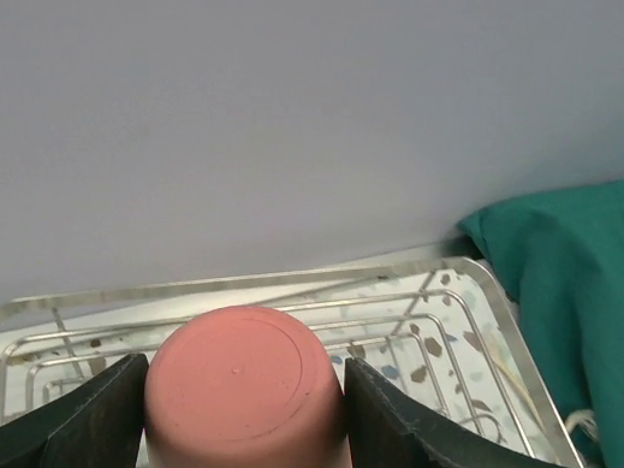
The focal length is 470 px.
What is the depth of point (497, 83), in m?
0.305
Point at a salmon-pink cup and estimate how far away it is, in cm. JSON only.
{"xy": [247, 442], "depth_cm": 11.7}
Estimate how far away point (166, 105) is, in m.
0.234
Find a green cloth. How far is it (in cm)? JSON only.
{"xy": [568, 252], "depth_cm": 38.9}
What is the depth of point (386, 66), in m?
0.261
